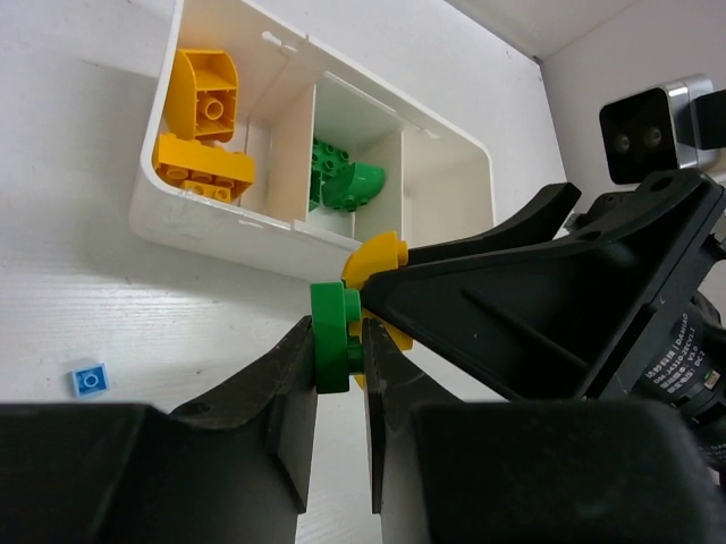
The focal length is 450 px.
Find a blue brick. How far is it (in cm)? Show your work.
Location: (89, 380)
Endpoints: (86, 367), (93, 395)
Size in pixels = √((93 − 86)² + (395 − 367)²) = 29 px
Real size ≈ 1.6 cm
Depth = focal length × real size ÷ size in pixels = 450 × 1.6 ÷ 29 = 24.8 cm
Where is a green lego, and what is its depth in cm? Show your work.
Location: (336, 305)
Endpoints: (334, 281), (340, 391)
Size in pixels = √((340 − 334)² + (391 − 281)²) = 110 px
Real size ≈ 3.1 cm
Depth = focal length × real size ÷ size in pixels = 450 × 3.1 ÷ 110 = 12.7 cm
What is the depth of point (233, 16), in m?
0.272
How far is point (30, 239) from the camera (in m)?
0.246
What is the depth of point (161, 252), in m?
0.290
